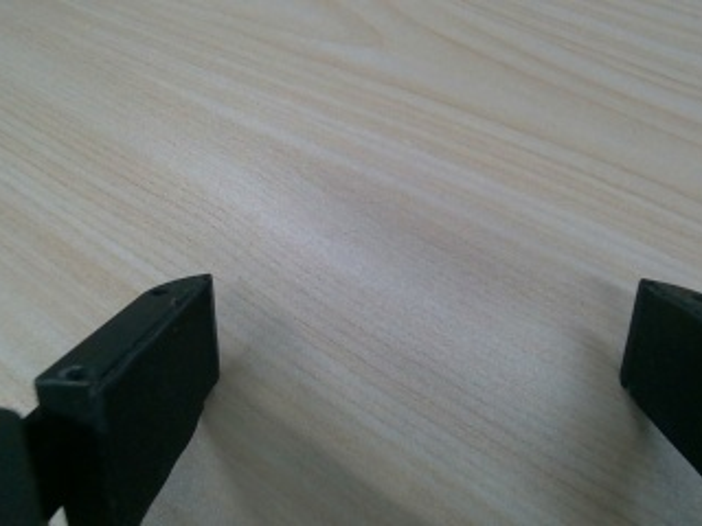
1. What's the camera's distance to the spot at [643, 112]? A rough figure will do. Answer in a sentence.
I'd estimate 13 centimetres.
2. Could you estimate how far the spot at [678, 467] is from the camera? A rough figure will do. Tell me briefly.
Depth: 9 centimetres.
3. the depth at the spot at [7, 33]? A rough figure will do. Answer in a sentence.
I'd say 16 centimetres.
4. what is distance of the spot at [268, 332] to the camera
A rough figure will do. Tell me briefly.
About 11 centimetres.
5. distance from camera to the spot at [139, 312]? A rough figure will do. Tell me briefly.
7 centimetres, roughly.
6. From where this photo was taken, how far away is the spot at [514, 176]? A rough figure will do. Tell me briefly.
Looks like 12 centimetres.
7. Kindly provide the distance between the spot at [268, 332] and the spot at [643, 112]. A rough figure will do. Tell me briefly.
About 12 centimetres apart.
